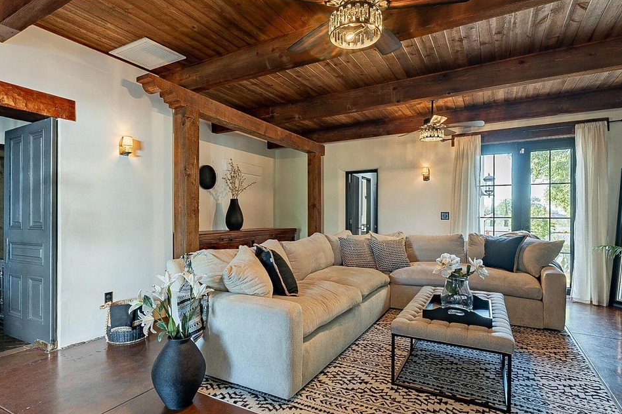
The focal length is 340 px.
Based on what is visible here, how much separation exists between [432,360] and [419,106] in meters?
3.87

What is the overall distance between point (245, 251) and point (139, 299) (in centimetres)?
88

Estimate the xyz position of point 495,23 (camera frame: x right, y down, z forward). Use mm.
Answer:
(1612, -1607, 3127)

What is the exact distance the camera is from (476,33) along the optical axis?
10.8 feet

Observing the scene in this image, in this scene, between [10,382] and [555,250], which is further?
[555,250]

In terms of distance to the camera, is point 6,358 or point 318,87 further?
point 318,87

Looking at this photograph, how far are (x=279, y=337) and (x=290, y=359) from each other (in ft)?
0.54

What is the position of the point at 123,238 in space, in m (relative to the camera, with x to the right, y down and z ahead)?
(-2.08, 0.35, 3.67)

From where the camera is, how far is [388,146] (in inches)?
258

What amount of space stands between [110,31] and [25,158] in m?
1.56

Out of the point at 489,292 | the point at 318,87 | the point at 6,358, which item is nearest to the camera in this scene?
the point at 6,358

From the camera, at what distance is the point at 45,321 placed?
3.10 metres

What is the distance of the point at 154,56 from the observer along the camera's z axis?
351cm

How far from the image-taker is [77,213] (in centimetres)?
323

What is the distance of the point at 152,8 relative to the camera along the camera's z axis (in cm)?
274

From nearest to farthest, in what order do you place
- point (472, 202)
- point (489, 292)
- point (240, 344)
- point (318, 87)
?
point (240, 344) → point (489, 292) → point (318, 87) → point (472, 202)

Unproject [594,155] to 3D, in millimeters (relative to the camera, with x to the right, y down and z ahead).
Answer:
(3929, -711, 4985)

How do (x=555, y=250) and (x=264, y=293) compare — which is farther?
(x=555, y=250)

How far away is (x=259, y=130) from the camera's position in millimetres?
4806

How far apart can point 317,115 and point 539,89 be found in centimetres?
301

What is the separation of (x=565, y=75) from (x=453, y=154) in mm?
2460

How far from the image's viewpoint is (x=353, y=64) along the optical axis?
3933 mm

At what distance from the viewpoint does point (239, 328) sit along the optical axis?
237cm
